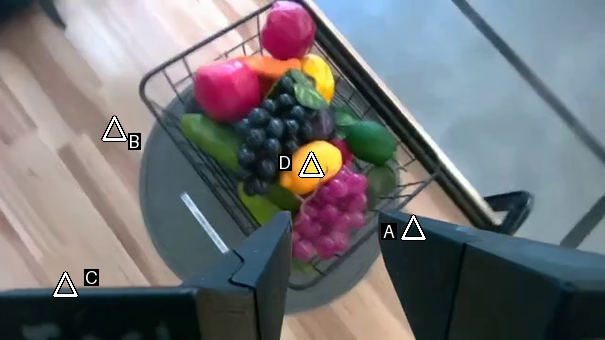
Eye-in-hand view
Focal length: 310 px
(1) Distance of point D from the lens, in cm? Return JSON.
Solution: {"result_cm": 30.9}
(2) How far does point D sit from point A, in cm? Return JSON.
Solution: {"result_cm": 23.1}
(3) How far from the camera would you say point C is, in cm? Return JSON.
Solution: {"result_cm": 37.6}
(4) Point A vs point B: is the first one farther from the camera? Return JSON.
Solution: {"result": false}
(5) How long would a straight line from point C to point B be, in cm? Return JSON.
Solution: {"result_cm": 20.9}
